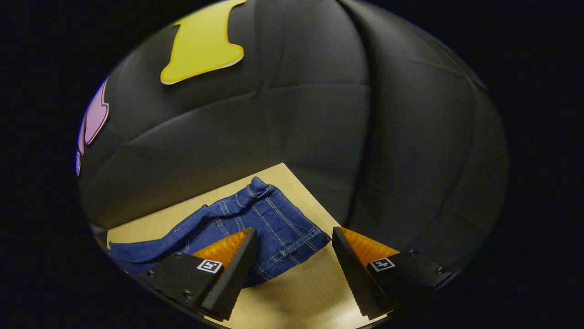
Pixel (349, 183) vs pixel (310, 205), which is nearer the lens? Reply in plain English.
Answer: Measured from the camera, the closer of pixel (349, 183) and pixel (310, 205) is pixel (310, 205).
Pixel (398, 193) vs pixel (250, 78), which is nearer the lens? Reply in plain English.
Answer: Measured from the camera, the closer of pixel (398, 193) and pixel (250, 78) is pixel (250, 78).
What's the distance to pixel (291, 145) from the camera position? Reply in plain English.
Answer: In camera coordinates, pixel (291, 145) has a depth of 0.407 metres.
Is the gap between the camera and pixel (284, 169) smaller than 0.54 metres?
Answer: Yep
